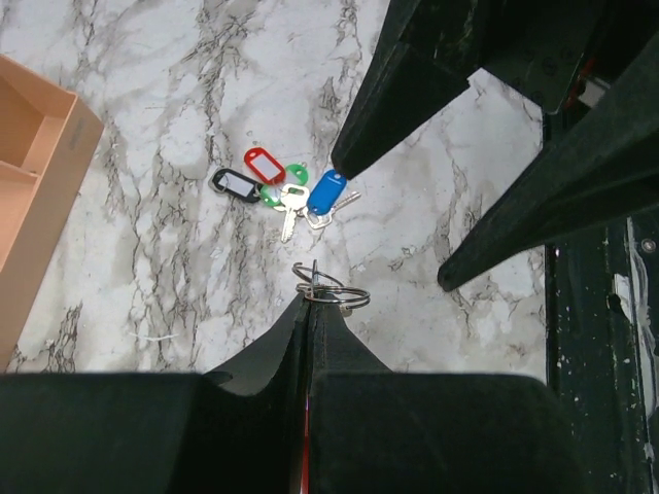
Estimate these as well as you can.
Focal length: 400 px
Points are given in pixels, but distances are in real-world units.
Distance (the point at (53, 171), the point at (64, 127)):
3.9 centimetres
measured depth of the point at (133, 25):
42.8 centimetres
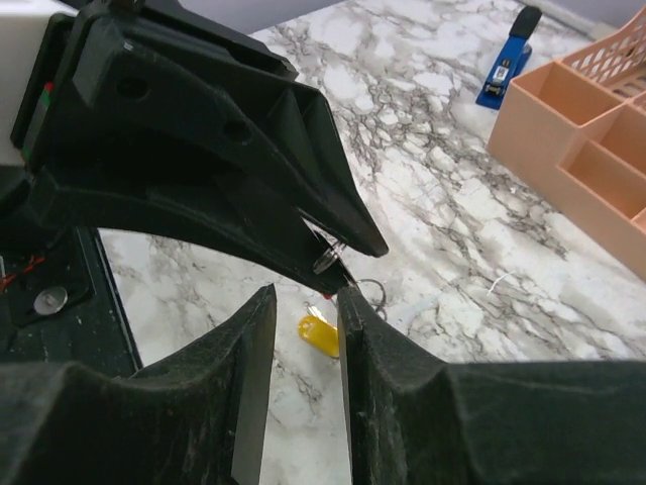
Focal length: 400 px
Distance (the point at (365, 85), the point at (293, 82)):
40.5 centimetres
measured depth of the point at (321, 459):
28.9 centimetres
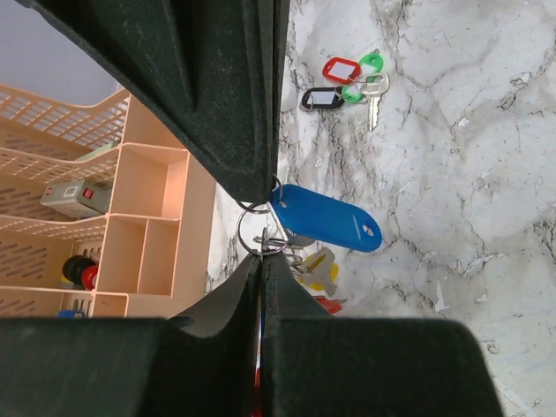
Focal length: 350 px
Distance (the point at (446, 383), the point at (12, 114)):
62.3 centimetres
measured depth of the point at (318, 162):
32.5 centimetres
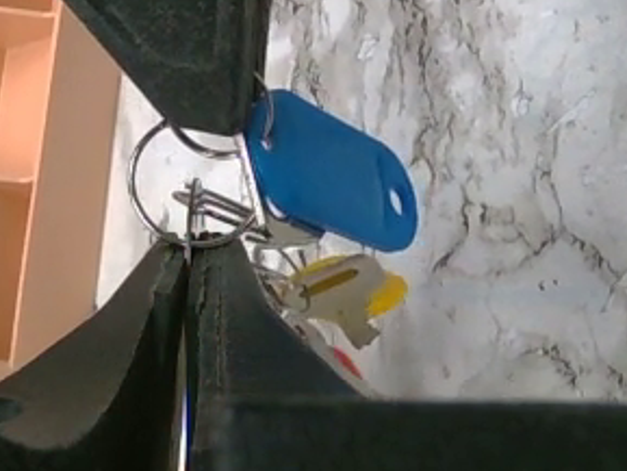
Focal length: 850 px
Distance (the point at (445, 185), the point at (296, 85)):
8.2 centimetres
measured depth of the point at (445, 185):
30.2 centimetres
